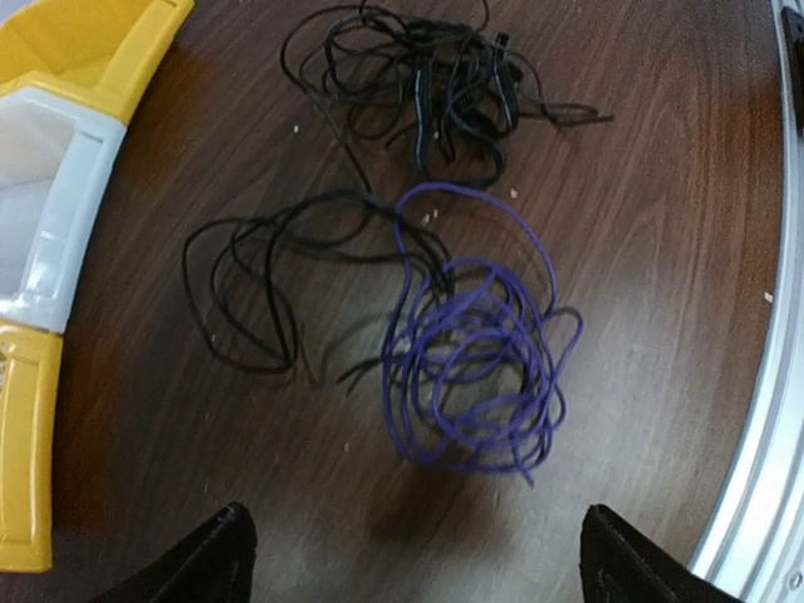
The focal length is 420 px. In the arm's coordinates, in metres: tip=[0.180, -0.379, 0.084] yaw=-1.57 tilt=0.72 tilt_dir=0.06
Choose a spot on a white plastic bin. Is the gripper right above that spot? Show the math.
White plastic bin: pixel (59, 147)
Where the gripper would land: (426, 495)
Error right in the image: about -0.195 m
Error up in the image: about 0.155 m
Image right, in the arm's axes = (cos(yaw), sin(yaw)) = (cos(-1.57), sin(-1.57)) = (0.001, -1.000)
Image up, in the arm's axes = (-sin(yaw), cos(yaw)) = (1.000, 0.001)
Move = error right * image right + error up * image up = -0.195 * (0.001, -1.000) + 0.155 * (1.000, 0.001) = (0.155, 0.195) m
New position = tip + move = (0.180, -0.379) + (0.155, 0.195) = (0.335, -0.184) m
Distance to move = sqrt(0.155^2 + 0.195^2) = 0.249 m
Lined up (within 0.02 m)? 0.249 >= 0.02, so no
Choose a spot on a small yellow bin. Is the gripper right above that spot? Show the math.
Small yellow bin: pixel (93, 53)
Where the gripper would land: (426, 495)
Error right in the image: about -0.268 m
Error up in the image: about 0.293 m
Image right, in the arm's axes = (cos(yaw), sin(yaw)) = (cos(-1.57), sin(-1.57)) = (0.001, -1.000)
Image up, in the arm's axes = (-sin(yaw), cos(yaw)) = (1.000, 0.001)
Move = error right * image right + error up * image up = -0.268 * (0.001, -1.000) + 0.293 * (1.000, 0.001) = (0.293, 0.268) m
New position = tip + move = (0.180, -0.379) + (0.293, 0.268) = (0.473, -0.111) m
Distance to move = sqrt(0.293^2 + 0.268^2) = 0.397 m
Lined up (within 0.02 m)? 0.397 >= 0.02, so no
